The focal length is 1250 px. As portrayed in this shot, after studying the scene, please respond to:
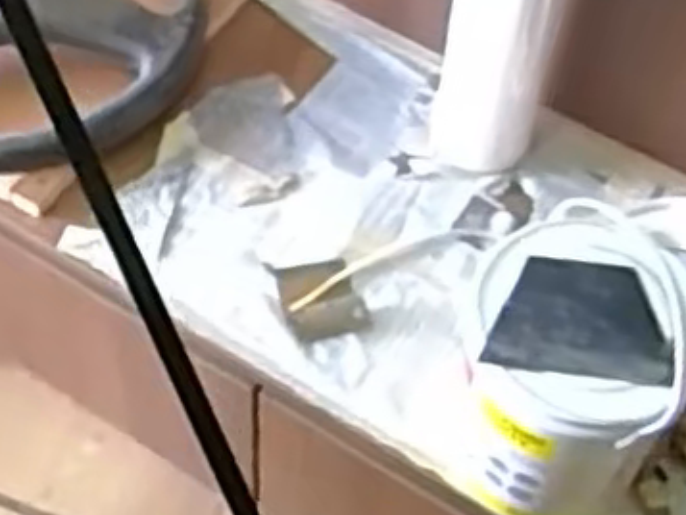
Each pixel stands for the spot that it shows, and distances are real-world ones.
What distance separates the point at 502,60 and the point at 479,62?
0.023 meters

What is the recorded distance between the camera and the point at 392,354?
110.7 centimetres

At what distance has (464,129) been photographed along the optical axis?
1.265 metres

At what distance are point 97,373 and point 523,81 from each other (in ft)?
1.859

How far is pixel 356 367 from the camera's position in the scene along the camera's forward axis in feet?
3.598

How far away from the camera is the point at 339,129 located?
124.8cm

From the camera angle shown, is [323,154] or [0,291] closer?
[323,154]

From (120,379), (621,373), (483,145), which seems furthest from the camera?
(120,379)

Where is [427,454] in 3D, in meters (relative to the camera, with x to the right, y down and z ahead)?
(0.070, 0.165, 1.056)

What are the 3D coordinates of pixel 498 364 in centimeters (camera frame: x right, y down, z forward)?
(10.9, 7.5, 89.0)

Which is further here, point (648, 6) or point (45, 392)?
point (45, 392)

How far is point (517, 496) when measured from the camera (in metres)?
1.023

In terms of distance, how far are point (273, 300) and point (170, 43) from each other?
0.294 metres

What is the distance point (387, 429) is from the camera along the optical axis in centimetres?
106.9

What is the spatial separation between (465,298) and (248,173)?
9.71 inches

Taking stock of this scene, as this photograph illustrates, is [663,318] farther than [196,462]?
No

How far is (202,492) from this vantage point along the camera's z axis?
4.634 ft

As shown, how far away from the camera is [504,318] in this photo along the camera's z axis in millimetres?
911

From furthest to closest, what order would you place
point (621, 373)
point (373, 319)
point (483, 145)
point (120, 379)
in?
point (120, 379) → point (483, 145) → point (373, 319) → point (621, 373)

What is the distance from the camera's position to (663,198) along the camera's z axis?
1.180 meters

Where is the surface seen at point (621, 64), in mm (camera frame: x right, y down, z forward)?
(283, -197, 1286)

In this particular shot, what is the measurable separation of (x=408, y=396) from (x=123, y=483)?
19.47 inches

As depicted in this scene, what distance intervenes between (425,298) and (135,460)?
0.479 metres
